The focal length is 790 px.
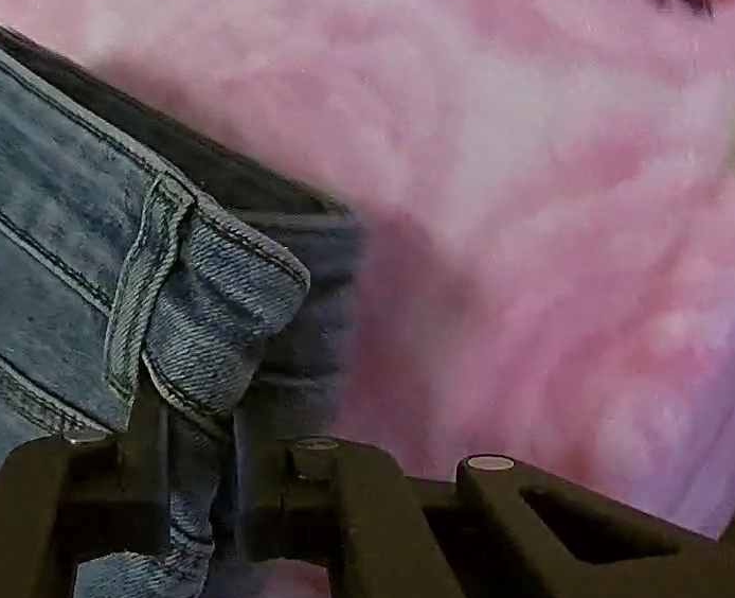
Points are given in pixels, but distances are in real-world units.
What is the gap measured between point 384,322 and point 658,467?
7.4 centimetres

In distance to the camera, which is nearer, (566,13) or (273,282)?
(273,282)

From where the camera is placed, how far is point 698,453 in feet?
0.562

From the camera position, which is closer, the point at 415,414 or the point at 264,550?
the point at 264,550

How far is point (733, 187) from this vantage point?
16.7cm

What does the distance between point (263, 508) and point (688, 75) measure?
14.3 centimetres

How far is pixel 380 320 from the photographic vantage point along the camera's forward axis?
19.3 cm

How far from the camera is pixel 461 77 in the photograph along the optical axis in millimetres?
198

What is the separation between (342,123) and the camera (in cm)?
20.9

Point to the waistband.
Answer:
(82,230)

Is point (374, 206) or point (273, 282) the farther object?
point (374, 206)

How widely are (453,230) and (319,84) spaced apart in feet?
0.196

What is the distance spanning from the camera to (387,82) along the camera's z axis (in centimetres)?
20.6

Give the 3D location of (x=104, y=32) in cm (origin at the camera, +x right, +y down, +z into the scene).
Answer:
(-9.0, -9.4, 25.7)

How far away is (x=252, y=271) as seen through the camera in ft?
0.495

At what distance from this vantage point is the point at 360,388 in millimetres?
191

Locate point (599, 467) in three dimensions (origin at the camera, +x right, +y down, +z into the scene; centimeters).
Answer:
(5.2, 3.7, 16.8)

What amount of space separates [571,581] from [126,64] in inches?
9.01
